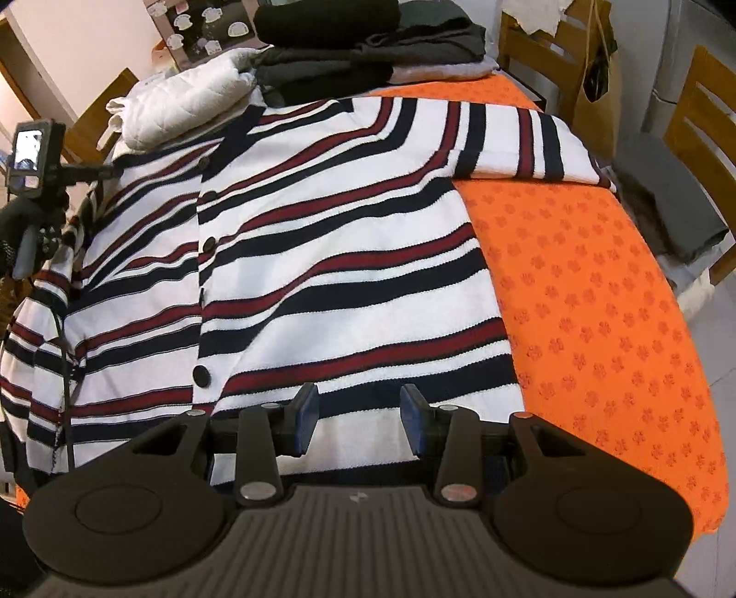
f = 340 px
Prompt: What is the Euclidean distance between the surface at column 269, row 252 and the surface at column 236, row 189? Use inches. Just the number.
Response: 4.5

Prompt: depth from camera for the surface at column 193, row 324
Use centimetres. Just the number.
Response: 27.9

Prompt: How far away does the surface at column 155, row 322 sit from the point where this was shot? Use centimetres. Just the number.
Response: 29.1

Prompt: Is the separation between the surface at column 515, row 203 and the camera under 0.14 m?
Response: No.

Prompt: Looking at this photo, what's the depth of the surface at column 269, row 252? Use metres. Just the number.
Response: 0.290

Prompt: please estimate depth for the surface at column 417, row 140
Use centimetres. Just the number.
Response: 32.5

